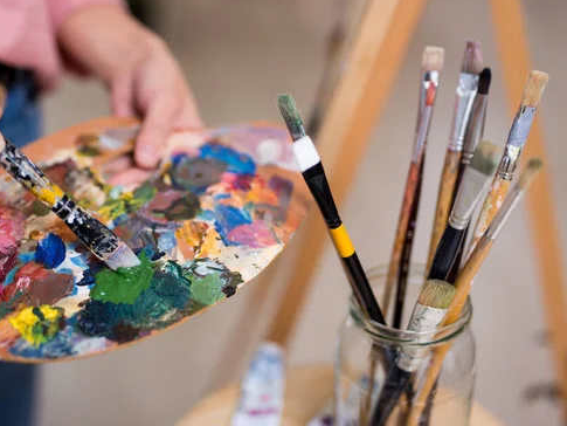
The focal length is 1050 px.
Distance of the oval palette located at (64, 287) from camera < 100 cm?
Yep.

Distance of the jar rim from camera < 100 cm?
Yep.

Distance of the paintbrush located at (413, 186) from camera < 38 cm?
Nope.

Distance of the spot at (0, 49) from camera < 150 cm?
Yep.

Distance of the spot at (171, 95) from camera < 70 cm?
Nope.

